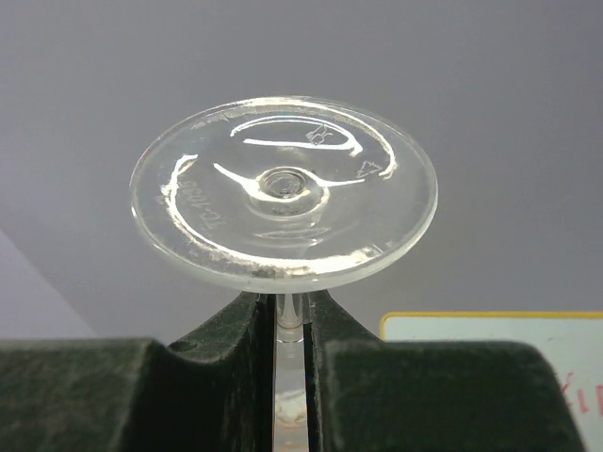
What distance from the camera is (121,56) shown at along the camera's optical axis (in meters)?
0.516

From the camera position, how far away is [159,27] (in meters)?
0.488

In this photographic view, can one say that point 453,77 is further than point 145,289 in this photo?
No

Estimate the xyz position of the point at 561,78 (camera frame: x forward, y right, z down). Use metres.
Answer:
(0.440, 0.310, -0.181)

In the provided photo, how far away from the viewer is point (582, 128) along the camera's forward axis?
1.511 ft

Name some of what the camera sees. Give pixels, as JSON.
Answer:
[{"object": "clear wine glass", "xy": [284, 187]}]

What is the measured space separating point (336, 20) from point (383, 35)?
2.39 inches

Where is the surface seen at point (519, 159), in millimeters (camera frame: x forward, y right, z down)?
(489, 288, -92)

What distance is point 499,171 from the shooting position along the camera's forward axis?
0.500 meters

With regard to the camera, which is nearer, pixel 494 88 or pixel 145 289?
pixel 494 88

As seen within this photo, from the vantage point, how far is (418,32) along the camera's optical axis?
1.448ft

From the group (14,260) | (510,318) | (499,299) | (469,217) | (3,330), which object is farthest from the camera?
(14,260)

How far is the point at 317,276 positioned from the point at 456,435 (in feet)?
0.194

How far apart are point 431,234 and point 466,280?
0.333 ft

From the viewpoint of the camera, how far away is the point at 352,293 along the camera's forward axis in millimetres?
635

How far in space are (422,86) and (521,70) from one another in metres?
0.117

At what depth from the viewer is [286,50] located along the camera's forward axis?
0.475 m

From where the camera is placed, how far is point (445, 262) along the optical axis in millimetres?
575
